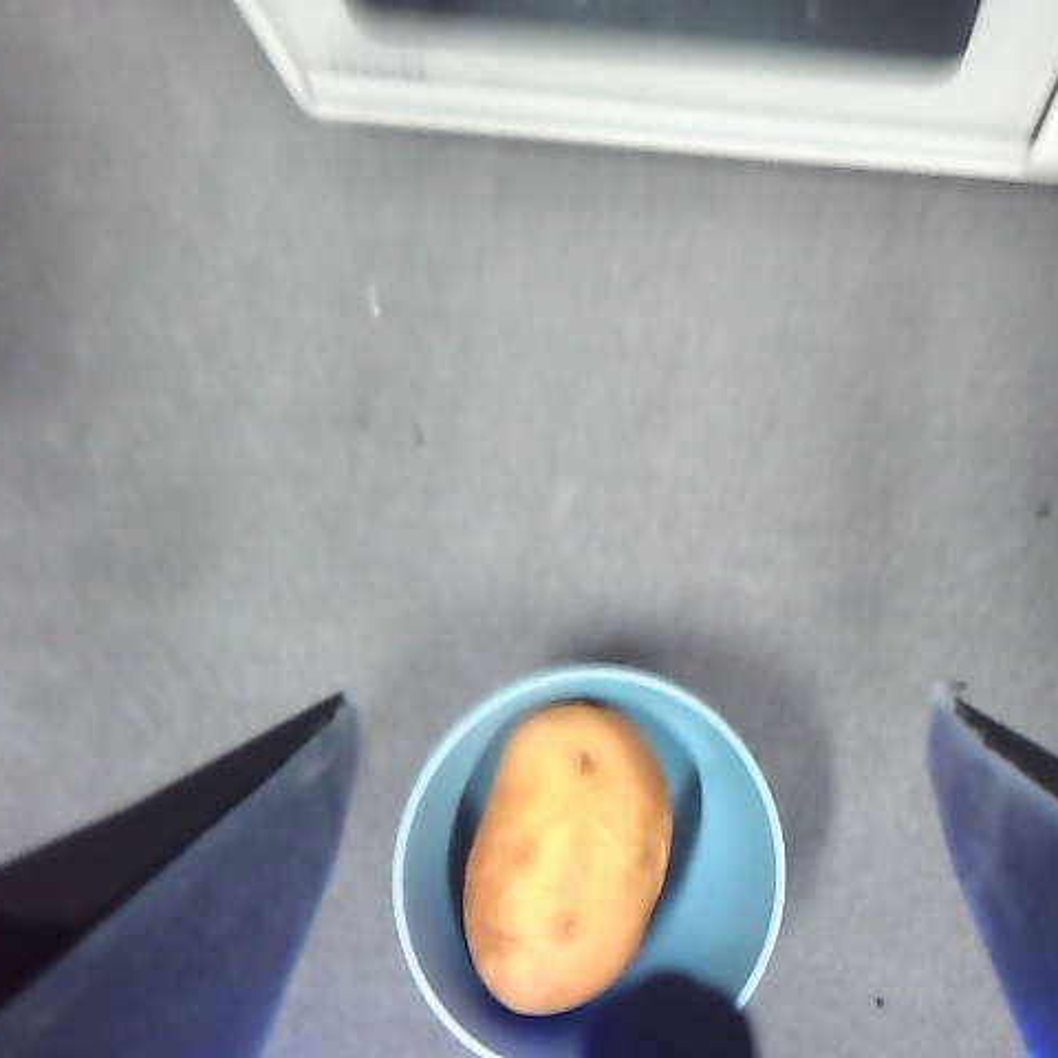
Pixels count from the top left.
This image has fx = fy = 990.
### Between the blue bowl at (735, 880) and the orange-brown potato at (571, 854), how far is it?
6.0 centimetres

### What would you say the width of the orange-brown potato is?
6.1 centimetres

